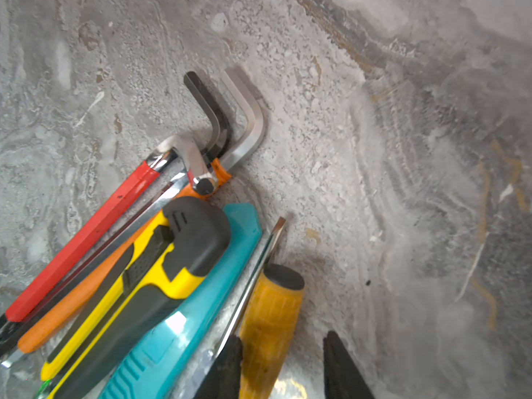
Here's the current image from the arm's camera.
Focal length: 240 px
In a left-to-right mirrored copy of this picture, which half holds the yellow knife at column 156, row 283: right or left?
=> Right.
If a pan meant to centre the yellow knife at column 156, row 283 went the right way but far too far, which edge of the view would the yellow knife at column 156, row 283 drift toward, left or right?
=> Right.
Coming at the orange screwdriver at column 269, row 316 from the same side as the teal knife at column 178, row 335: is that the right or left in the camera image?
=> Left.
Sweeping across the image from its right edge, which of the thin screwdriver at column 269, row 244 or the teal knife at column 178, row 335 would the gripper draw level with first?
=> The thin screwdriver.
